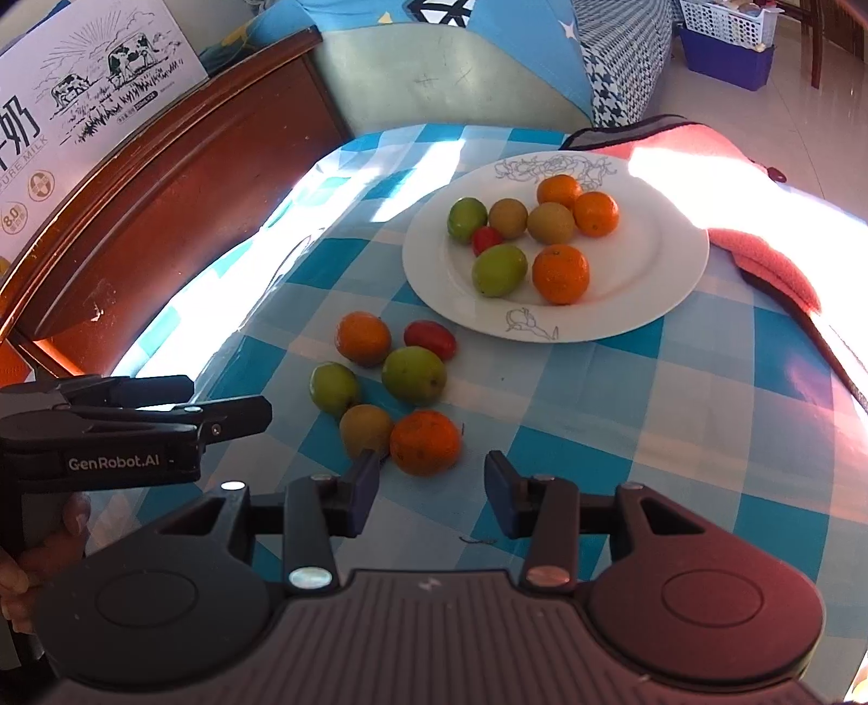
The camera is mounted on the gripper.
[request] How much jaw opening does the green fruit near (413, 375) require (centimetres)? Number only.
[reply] 3.3
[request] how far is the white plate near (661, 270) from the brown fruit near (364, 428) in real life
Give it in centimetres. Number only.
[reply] 18.3
